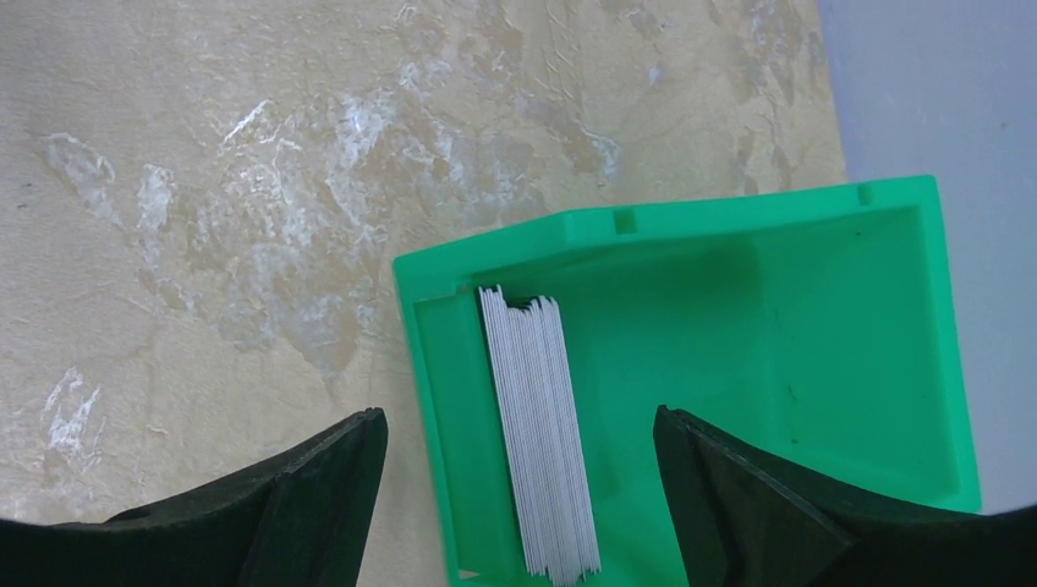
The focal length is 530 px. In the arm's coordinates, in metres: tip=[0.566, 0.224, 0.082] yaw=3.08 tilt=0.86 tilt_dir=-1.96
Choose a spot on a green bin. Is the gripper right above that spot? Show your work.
Green bin: pixel (757, 308)
Going straight down, the gripper lands at: (511, 426)
Gap right in the image ≈ 0.138 m
Gap up in the image ≈ 0.038 m
Image right, in the arm's axes = (cos(yaw), sin(yaw)) = (cos(3.08), sin(3.08)) = (-0.998, 0.062)
Image up, in the arm's axes = (-sin(yaw), cos(yaw)) = (-0.062, -0.998)
Move = gap right × image right + gap up × image up = 0.138 × (-0.998, 0.062) + 0.038 × (-0.062, -0.998) = (-0.140, -0.029) m
New position = tip + move = (0.566, 0.224) + (-0.140, -0.029) = (0.426, 0.195) m
Length of the move = √((-0.140)² + (-0.029)²) = 0.143 m
Lined up (within 0.02 m)? 0.143 ≥ 0.02, so no
